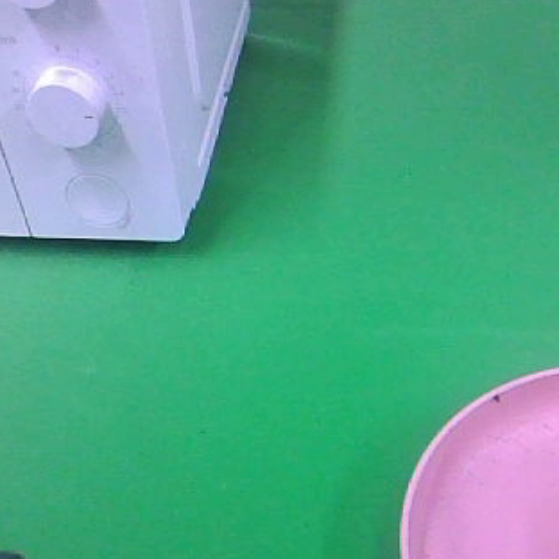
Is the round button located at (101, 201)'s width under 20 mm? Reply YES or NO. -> NO
